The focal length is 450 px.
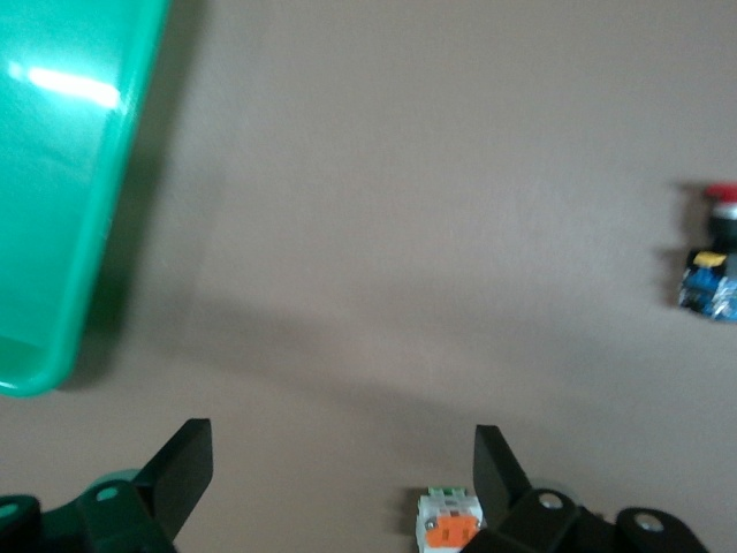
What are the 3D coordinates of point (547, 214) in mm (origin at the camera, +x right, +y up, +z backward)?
(103, 39, -260)

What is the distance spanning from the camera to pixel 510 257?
10.34 inches

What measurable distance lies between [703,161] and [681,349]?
0.115m

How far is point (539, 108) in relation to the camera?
9.86 inches

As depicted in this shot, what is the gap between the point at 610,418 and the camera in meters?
0.283

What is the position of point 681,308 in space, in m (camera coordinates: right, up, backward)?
(0.192, -0.017, -0.274)

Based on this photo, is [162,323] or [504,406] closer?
[162,323]

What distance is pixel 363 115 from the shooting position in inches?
9.65

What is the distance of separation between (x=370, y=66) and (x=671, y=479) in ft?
1.059

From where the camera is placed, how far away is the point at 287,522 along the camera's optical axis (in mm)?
280

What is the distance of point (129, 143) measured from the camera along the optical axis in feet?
0.726

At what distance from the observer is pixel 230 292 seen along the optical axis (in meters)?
0.256

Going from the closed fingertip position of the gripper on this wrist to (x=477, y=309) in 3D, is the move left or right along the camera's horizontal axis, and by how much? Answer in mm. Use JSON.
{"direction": "right", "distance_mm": 73}

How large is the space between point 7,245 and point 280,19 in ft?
0.635

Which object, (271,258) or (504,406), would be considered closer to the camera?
(271,258)

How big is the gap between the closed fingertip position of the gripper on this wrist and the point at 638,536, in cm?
9.8

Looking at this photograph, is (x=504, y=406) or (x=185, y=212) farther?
(x=504, y=406)

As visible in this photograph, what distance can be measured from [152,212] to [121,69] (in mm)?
75

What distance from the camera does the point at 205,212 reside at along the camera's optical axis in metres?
0.248

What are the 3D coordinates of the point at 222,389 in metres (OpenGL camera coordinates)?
(-0.089, -0.064, -0.264)

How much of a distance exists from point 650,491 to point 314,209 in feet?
0.934

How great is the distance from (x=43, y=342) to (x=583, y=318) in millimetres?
317

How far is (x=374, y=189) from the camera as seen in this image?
25.2cm

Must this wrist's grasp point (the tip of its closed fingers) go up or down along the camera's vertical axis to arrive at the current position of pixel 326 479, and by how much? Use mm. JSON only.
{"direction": "down", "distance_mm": 61}

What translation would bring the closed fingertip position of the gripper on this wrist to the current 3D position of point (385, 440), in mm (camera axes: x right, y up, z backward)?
(18, -36, -111)
